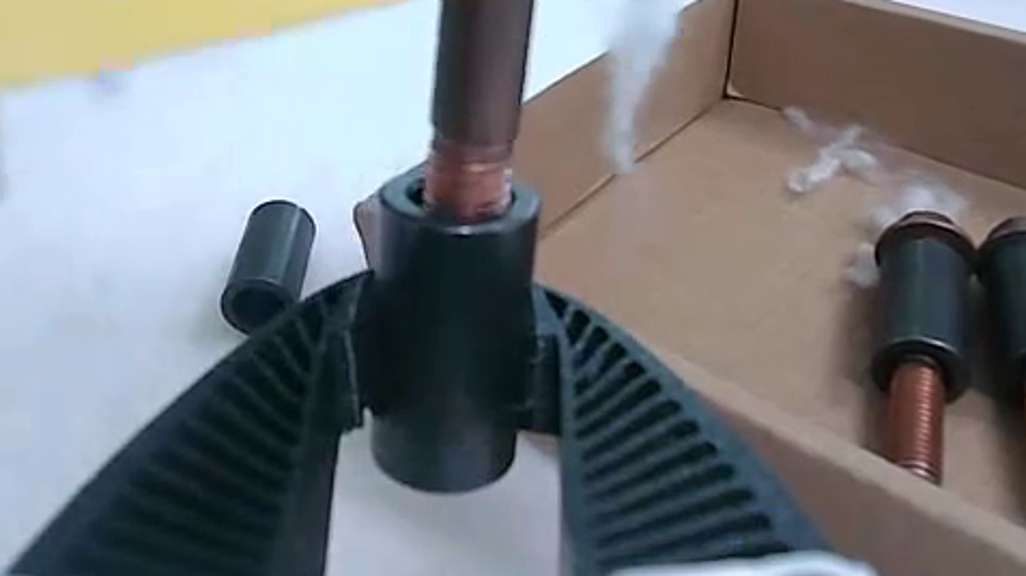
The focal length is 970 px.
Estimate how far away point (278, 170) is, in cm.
30.1
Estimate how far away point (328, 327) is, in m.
0.12
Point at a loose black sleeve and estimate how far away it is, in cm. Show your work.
Position in the image: (267, 267)
Endpoints: (234, 256), (303, 280)
Size in pixels = √((303 - 234)² + (280 - 256)²) = 73 px
Physical size ≈ 1.7 cm
Distance = focal length · physical size / size in pixels = 970 · 1.7 / 73 = 22.6 cm
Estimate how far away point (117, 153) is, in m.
0.32
